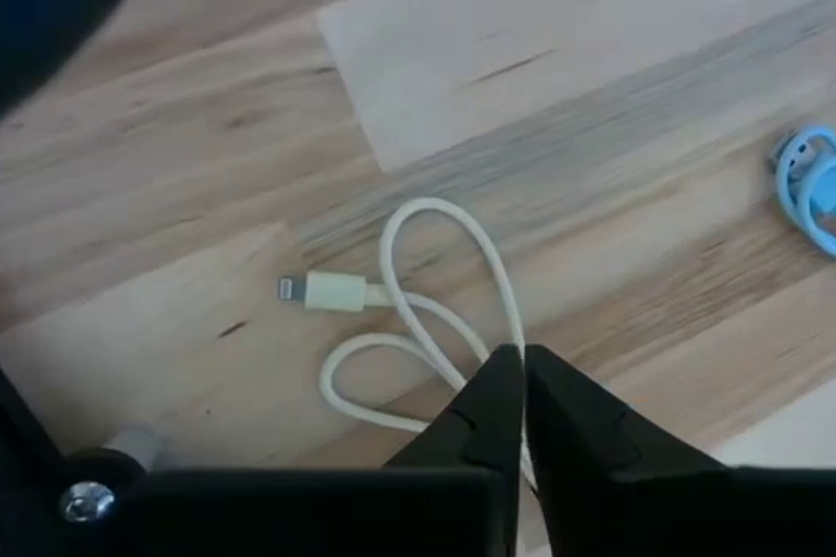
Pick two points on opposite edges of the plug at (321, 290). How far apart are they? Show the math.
True span ≈ 2.9 cm
Opposite edges: (278, 287), (388, 296)
Span in pixels = √((388 − 278)² + (296 − 287)²) = 110 px
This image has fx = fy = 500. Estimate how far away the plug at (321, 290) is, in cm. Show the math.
Distance from the camera = focal length × true span ÷ span in pixels = 500 × 2.9 ÷ 110 = 13.2 cm
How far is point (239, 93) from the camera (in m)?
0.124
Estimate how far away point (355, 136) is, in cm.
13.3
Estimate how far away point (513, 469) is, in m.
0.062
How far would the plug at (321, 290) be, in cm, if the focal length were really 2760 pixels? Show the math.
Distance from the camera = focal length × true span ÷ span in pixels = 2760 × 2.9 ÷ 110 = 72.8 cm
